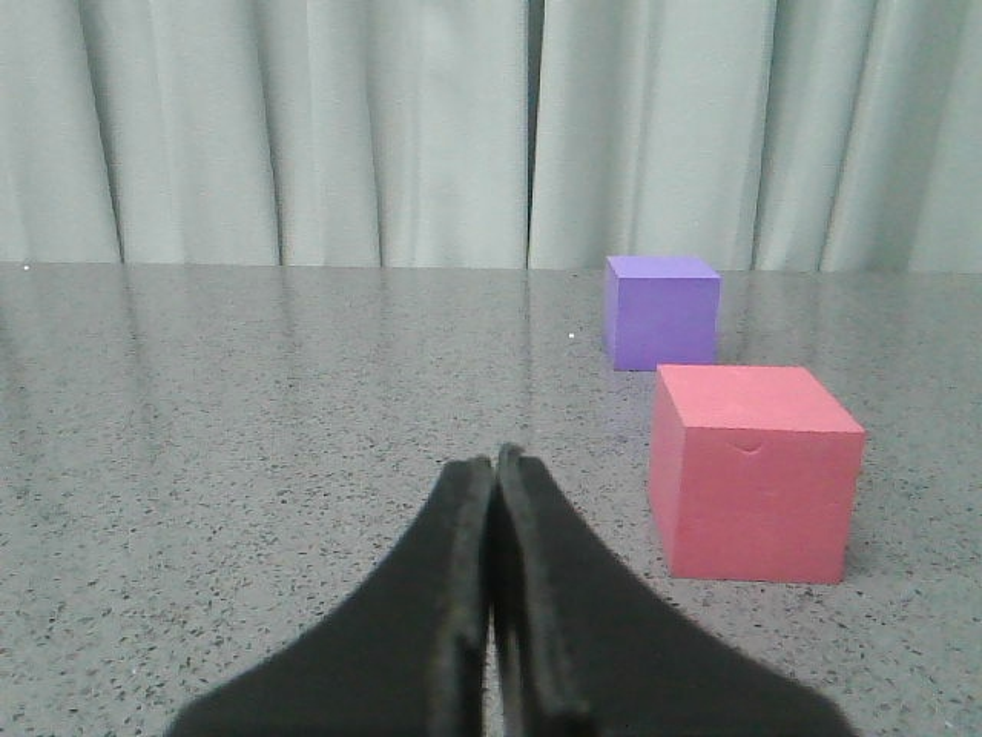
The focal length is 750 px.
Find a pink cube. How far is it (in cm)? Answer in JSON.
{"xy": [755, 446], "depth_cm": 25.3}
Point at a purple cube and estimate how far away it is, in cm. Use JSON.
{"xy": [663, 298], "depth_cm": 45.3}
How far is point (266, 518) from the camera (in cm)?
30.9
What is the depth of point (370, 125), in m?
0.699
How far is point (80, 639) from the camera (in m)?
0.243
